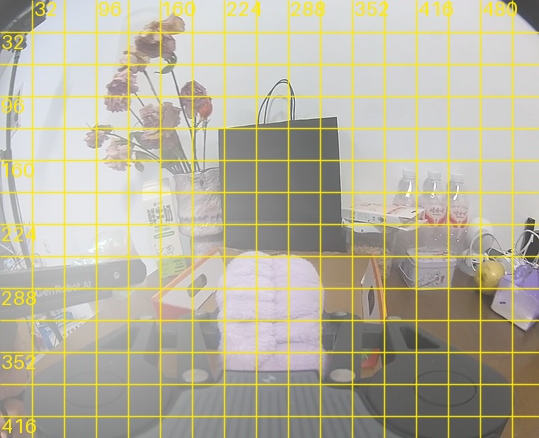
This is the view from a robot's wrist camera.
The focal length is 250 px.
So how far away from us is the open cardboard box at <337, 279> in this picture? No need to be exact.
Approximately 48 centimeters
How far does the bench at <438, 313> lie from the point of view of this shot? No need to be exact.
Approximately 35 centimeters
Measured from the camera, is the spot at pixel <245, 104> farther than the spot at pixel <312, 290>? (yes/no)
Yes
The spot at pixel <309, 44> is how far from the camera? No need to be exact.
Approximately 44 centimeters
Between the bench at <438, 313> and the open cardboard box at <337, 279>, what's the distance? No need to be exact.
Approximately 21 centimeters
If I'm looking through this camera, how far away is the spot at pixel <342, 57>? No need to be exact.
Approximately 44 centimeters
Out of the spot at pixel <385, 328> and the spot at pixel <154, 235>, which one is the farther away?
The spot at pixel <154, 235>
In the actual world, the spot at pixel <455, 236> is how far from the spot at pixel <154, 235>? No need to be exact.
Approximately 69 centimeters
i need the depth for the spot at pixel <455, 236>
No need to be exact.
Approximately 45 centimeters
